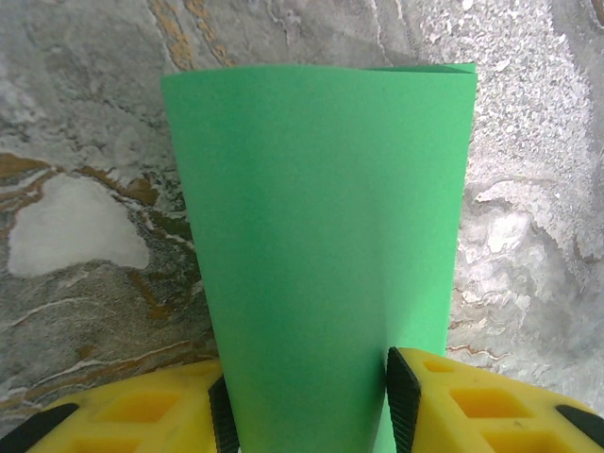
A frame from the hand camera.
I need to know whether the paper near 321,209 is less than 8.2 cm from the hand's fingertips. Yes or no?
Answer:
Yes.
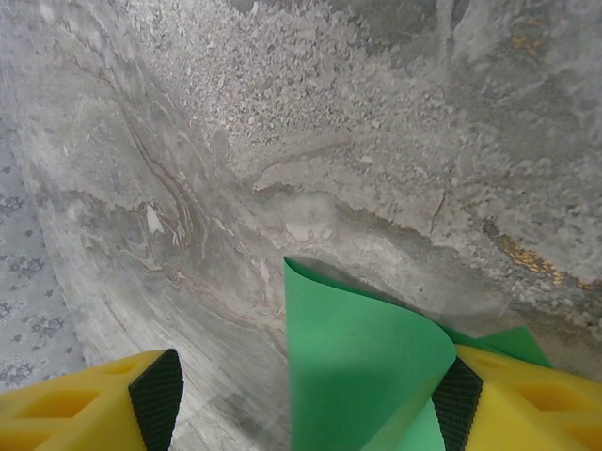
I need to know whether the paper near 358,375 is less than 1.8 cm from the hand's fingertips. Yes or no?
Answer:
No.
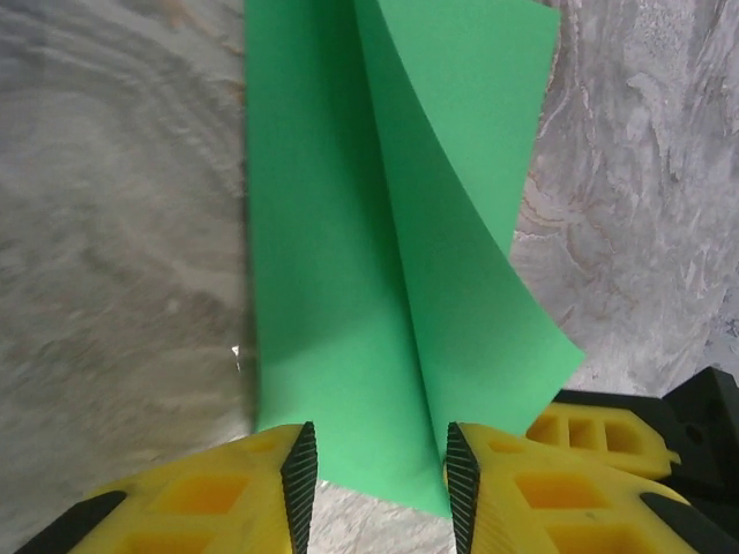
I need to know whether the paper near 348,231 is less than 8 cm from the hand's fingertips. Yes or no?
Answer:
Yes.
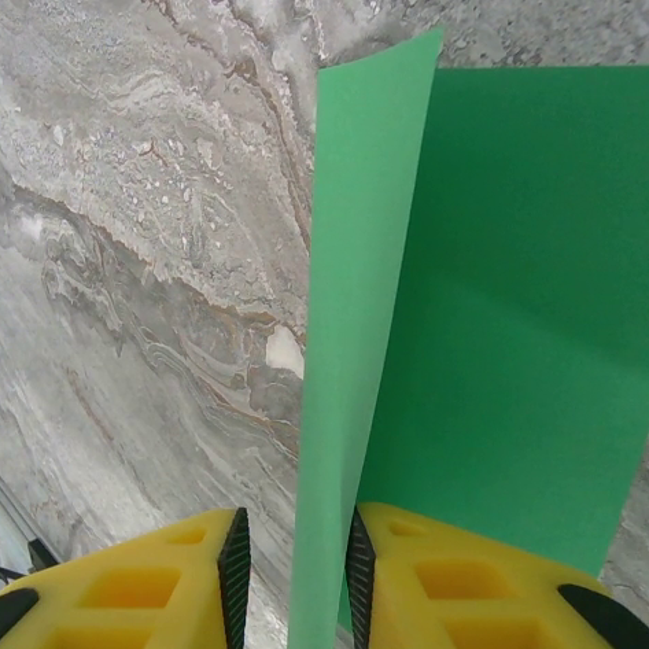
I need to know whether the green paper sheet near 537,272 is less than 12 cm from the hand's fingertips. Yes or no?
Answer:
Yes.
